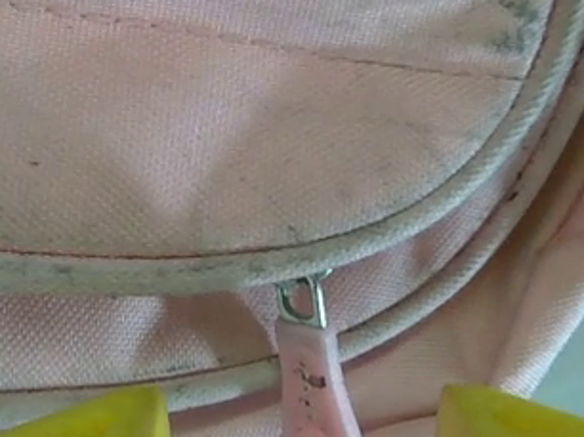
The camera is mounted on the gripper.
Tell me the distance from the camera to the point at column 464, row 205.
About 13.5 centimeters.

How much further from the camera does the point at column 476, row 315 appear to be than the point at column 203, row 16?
About 4.9 centimeters.

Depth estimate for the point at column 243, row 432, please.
About 13.3 centimeters.

